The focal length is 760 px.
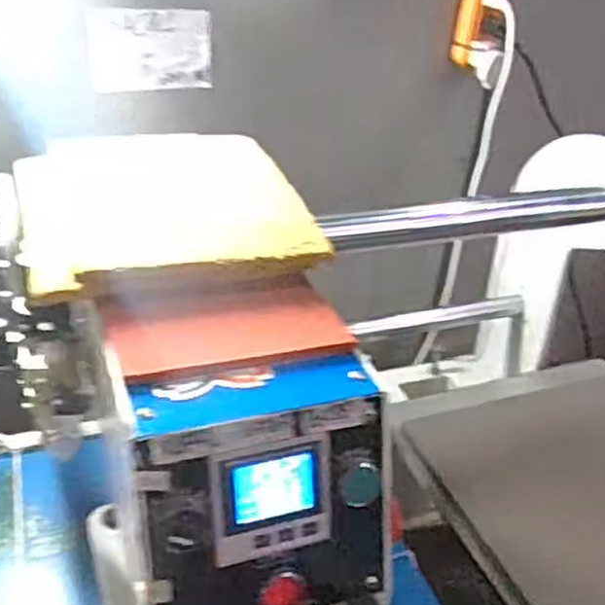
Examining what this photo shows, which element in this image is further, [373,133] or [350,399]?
[373,133]

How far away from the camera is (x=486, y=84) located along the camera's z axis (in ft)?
3.675

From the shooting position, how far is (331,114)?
3.684ft

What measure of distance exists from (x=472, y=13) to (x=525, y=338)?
517 mm

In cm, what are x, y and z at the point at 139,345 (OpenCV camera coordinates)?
(-10.6, 2.8, 50.2)

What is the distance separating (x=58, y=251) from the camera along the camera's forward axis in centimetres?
55.4

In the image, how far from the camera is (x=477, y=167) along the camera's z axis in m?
1.164

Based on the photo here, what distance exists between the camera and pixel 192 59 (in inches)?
39.75

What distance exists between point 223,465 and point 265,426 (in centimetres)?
3.2

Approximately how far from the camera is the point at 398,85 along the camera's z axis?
113.8 centimetres

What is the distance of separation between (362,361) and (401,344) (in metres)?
0.854

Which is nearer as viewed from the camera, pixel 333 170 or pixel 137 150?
pixel 137 150

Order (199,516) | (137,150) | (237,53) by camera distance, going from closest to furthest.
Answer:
(199,516), (137,150), (237,53)

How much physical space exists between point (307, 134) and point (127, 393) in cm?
74.3

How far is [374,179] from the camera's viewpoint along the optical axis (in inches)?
46.45

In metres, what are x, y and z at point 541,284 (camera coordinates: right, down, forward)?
(0.379, -0.029, 1.201)

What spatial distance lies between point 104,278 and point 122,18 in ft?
1.849

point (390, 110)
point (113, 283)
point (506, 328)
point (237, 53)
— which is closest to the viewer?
point (113, 283)

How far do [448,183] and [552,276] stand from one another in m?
0.217

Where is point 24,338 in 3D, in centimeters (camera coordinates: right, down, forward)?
(-21.8, 2.9, 60.8)

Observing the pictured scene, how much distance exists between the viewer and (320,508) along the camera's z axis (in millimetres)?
471

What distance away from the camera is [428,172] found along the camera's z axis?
3.911 feet
